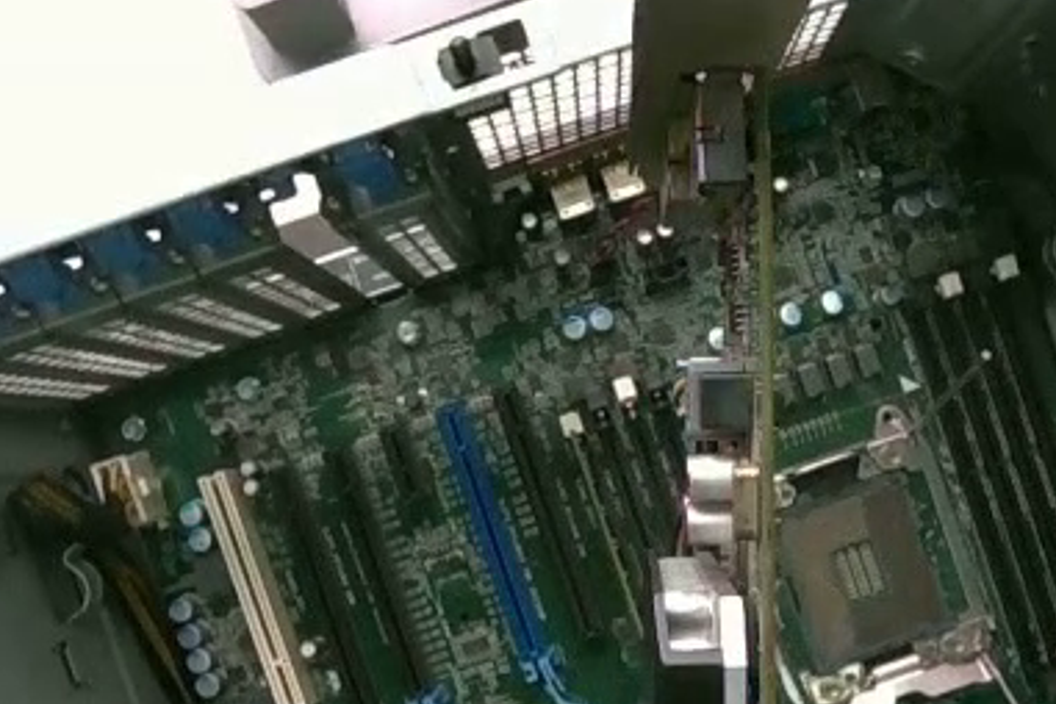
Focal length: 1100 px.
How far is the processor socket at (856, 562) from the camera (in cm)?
38.3
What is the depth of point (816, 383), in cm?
37.9
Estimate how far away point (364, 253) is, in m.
0.308
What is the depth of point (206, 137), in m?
0.228
